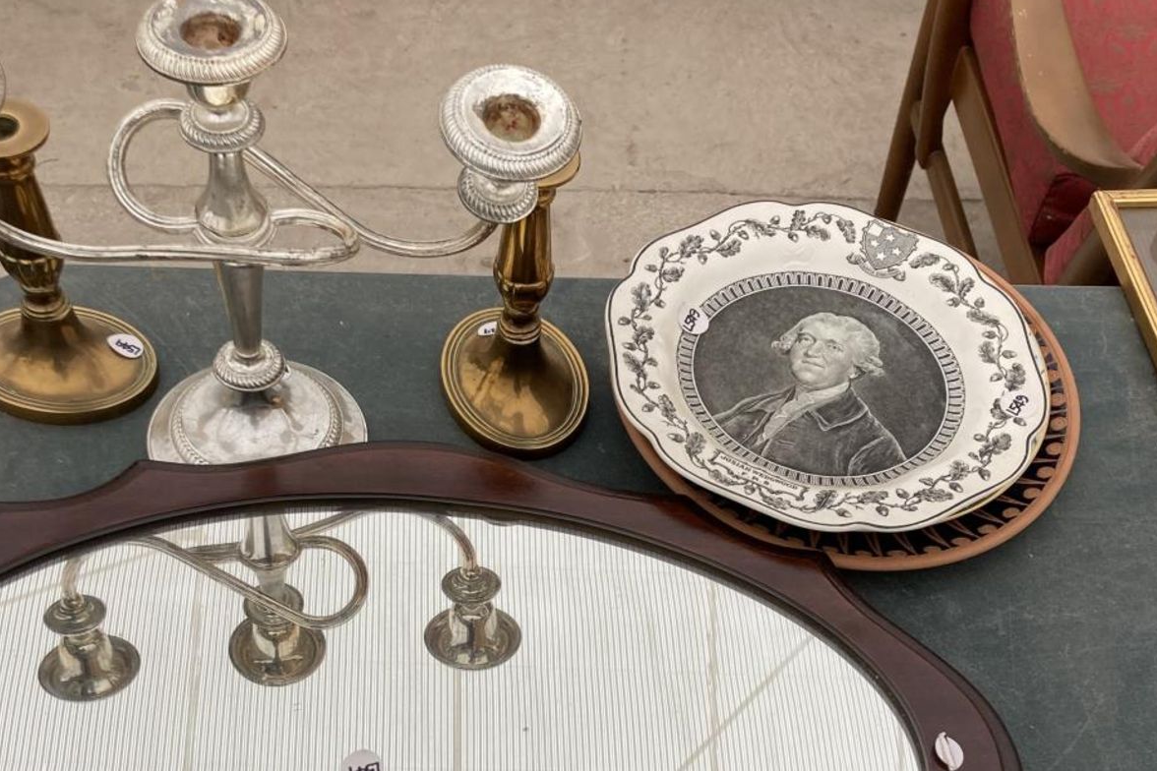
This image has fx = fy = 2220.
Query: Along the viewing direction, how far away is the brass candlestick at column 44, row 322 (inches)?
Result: 50.6
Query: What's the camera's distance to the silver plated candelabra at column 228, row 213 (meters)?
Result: 1.113
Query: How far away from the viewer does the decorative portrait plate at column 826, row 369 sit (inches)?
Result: 50.9
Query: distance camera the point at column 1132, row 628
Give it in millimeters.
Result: 1258
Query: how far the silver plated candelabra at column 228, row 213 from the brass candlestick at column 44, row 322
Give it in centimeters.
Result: 21.7
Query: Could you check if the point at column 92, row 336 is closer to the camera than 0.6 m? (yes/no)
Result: No.
